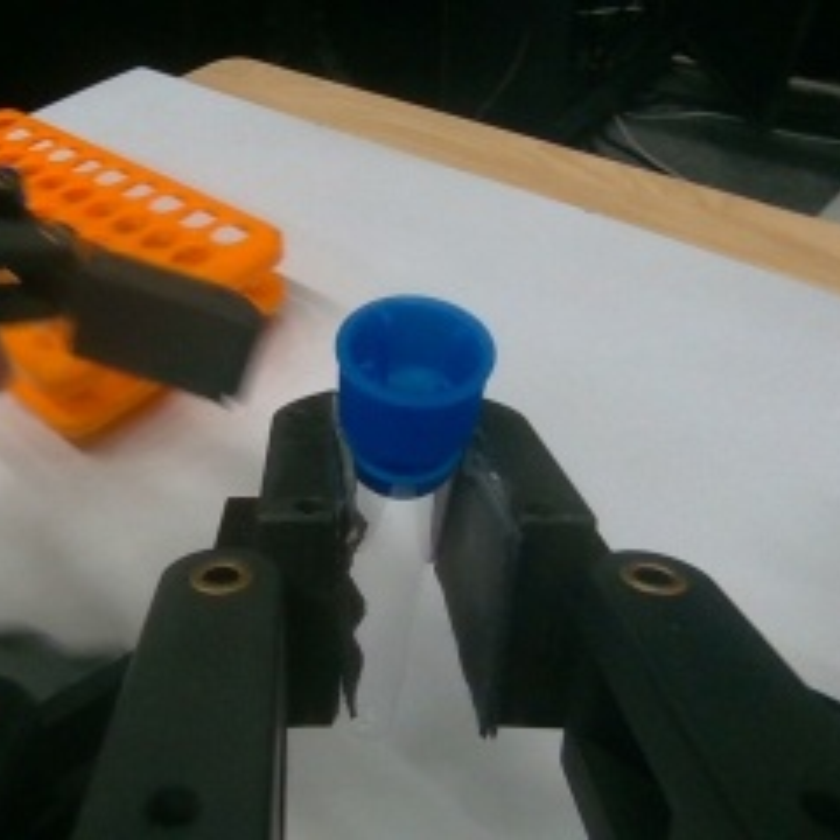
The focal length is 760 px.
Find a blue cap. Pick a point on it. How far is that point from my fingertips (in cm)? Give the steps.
Where the fingertips would meet: at (377, 477), depth ≈ 11.2 cm
Blue cap: at (414, 348), depth ≈ 7.5 cm
Forward = object depth - fingertip depth = 7.5 - 11.2 = -3.7 cm
Right of the fingertips ≈ 0.1 cm
Down from the fingertips ≈ -1.5 cm
Total distance = √(forward² + right² + down²) = √((-3.7)² + 0.1² + (-1.5)²) = 4.0 cm
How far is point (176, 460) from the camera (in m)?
0.304
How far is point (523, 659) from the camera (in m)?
0.079
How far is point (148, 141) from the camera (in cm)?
51.3
